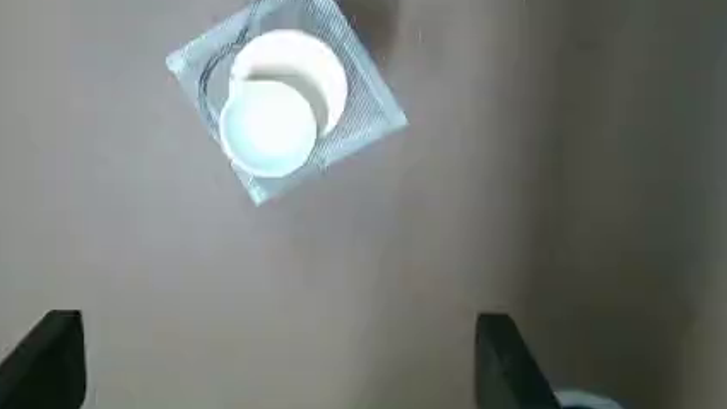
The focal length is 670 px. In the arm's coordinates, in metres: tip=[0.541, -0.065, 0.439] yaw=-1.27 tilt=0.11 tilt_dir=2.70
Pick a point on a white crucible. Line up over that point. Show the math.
White crucible: pixel (277, 100)
Where the gripper would land: (349, 87)
Offset right in the picture ~ -0.045 m
Offset up in the picture ~ -0.005 m
Picture right, in the arm's axes = (cos(yaw), sin(yaw)) = (cos(-1.27), sin(-1.27)) = (0.296, -0.955)
Picture up, in the arm's axes = (-sin(yaw), cos(yaw)) = (0.955, 0.296)
Move = offset right * picture right + offset up * picture up = -0.045 * (0.296, -0.955) + (-0.005) * (0.955, 0.296) = (-0.018, 0.041) m
Goal = tip + move = (0.541, -0.065) + (-0.018, 0.041) = (0.523, -0.024) m
Length of the move = sqrt((-0.018)**2 + 0.041**2) = 0.045 m
Lined up before moving (within 0.02 m)? 0.045 >= 0.02, so no
